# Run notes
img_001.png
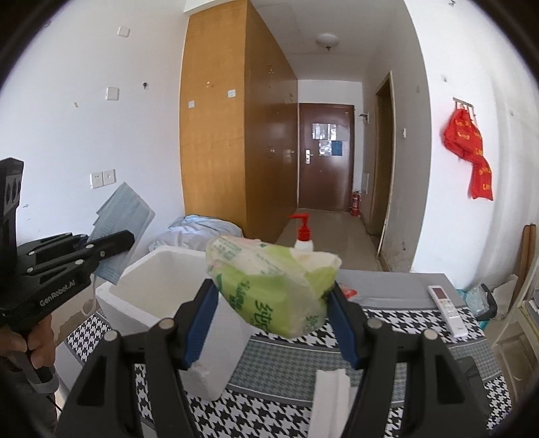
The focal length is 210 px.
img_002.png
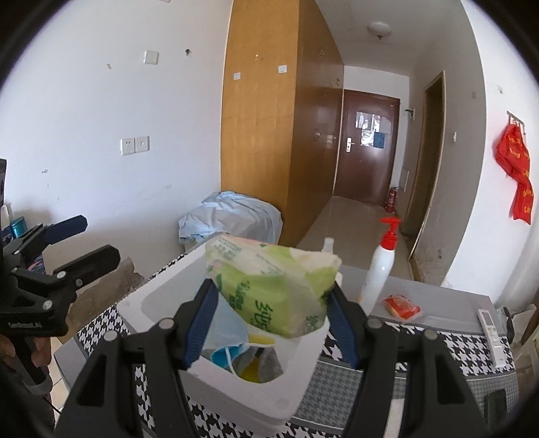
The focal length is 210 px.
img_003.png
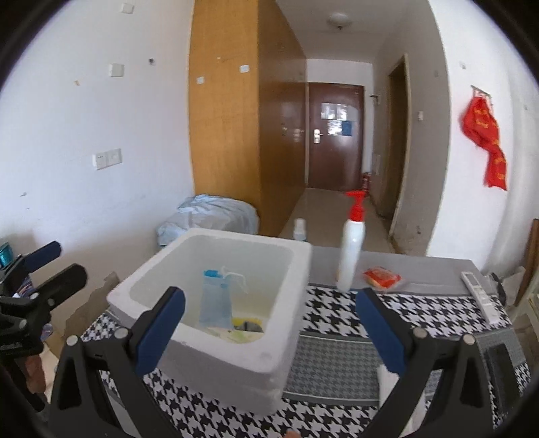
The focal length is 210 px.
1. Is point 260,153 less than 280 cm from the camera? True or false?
true
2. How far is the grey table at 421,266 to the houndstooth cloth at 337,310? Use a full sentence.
The distance of the grey table at 421,266 from the houndstooth cloth at 337,310 is about 29.1 cm.
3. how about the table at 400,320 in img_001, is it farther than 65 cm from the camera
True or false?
false
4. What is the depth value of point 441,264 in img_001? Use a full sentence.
Measured from the camera, point 441,264 in img_001 is 111.0 cm away.
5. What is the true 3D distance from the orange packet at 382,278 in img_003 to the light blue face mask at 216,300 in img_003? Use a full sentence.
As the crow flies, the orange packet at 382,278 in img_003 to the light blue face mask at 216,300 in img_003 is 32.9 cm.
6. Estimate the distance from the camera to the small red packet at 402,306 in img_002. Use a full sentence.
The photo places the small red packet at 402,306 in img_002 at a depth of 33.6 cm.
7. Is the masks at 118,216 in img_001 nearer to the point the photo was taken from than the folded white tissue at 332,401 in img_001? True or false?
true
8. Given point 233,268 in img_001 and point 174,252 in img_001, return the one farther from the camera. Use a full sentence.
Between point 233,268 in img_001 and point 174,252 in img_001, the object deeper in the scene is point 174,252 in img_001.
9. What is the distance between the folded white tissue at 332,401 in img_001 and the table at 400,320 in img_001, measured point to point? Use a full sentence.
The folded white tissue at 332,401 in img_001 and the table at 400,320 in img_001 sit about 24.4 cm from each other.
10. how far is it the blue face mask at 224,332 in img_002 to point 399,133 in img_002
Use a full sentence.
distance from the blue face mask at 224,332 in img_002 to point 399,133 in img_002 is roughly 381.1 cm
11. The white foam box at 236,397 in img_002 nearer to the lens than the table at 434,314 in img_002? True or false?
true
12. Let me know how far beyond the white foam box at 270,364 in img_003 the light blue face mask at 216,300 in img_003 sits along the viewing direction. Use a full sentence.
Relative to the camera, the light blue face mask at 216,300 in img_003 is deeper than the white foam box at 270,364 in img_003 by 14.3 cm.
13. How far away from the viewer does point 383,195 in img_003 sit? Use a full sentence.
The distance from the camera to point 383,195 in img_003 is 243.9 cm.
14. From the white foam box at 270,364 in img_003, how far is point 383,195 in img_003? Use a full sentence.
The segment joining the white foam box at 270,364 in img_003 and point 383,195 in img_003 has a length of 282.4 cm.
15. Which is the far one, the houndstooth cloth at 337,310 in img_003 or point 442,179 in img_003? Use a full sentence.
Of the pair the houndstooth cloth at 337,310 in img_003 and point 442,179 in img_003, the one farther out is point 442,179 in img_003.
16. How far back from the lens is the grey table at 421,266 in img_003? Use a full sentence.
The distance from the camera to the grey table at 421,266 in img_003 is 42.6 cm.
